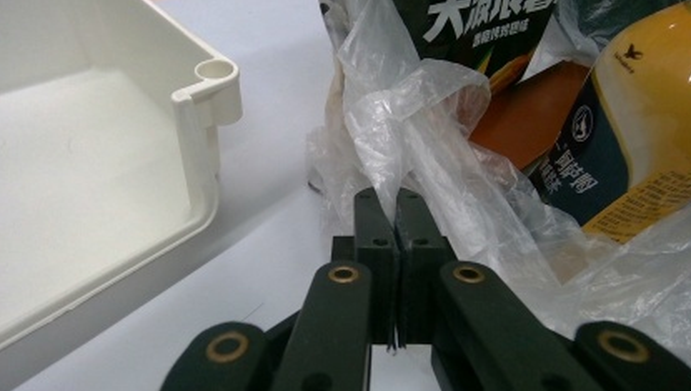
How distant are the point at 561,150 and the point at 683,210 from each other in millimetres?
46

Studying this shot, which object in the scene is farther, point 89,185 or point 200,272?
point 89,185

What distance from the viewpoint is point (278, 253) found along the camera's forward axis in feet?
0.631

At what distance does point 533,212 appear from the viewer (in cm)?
15.9

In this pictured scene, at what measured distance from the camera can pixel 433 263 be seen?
0.080m

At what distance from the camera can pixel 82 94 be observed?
257 mm

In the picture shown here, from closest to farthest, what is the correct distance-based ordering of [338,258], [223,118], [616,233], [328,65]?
[338,258] < [616,233] < [223,118] < [328,65]

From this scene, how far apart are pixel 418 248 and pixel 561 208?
104 mm

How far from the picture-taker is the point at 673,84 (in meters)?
0.104

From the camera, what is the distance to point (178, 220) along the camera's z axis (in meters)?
0.199

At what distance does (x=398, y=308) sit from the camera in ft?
0.276

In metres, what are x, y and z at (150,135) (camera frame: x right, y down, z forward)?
(-0.128, -0.039, 0.238)

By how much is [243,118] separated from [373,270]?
0.210 meters

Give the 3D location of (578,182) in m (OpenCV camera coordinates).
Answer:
(0.092, -0.005, 0.141)

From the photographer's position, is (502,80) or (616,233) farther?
(502,80)

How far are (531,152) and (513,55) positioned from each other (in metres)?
0.060

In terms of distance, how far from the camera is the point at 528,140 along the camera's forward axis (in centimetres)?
19.4

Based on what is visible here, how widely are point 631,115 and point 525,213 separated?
0.058 meters

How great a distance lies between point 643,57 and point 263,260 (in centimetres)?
17.4

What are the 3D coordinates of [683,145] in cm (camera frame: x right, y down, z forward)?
(10.3, -1.5, 10.8)

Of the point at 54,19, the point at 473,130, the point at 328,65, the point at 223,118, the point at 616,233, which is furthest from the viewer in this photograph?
the point at 328,65

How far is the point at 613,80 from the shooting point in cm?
11.7

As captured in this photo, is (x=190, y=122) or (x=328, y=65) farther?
(x=328, y=65)
